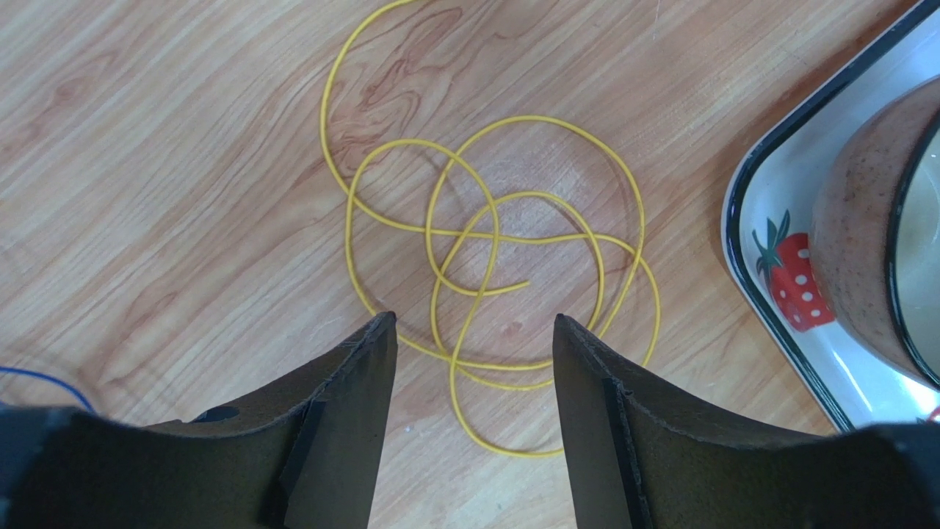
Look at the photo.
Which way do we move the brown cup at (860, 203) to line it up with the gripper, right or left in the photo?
left

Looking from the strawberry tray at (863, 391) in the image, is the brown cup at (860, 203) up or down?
up

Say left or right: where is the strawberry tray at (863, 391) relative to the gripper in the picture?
right

